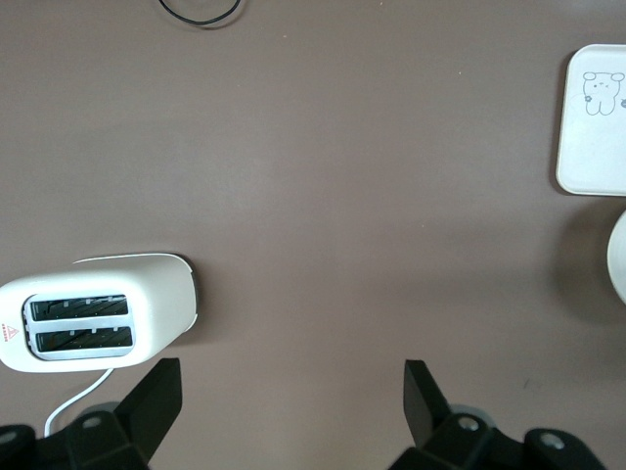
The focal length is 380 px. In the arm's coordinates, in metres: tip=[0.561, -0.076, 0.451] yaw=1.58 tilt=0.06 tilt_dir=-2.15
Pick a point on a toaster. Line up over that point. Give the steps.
Toaster: at (99, 313)
Where the gripper would land: (324, 262)
Gap right in the image ≈ -0.285 m
Gap up in the image ≈ -0.046 m
Image right, in the arm's axes = (cos(yaw), sin(yaw)) = (cos(1.58), sin(1.58)) = (-0.009, 1.000)
Image up, in the arm's axes = (-sin(yaw), cos(yaw)) = (-1.000, -0.009)
Move = gap right × image right + gap up × image up = -0.285 × (-0.009, 1.000) + (-0.046) × (-1.000, -0.009) = (0.049, -0.285) m
Goal = tip + move = (0.561, -0.076) + (0.049, -0.285) = (0.610, -0.361) m
Distance to move = √(0.049² + (-0.285)²) = 0.289 m
Already lined up (within 0.02 m)? 0.289 ≥ 0.02, so no
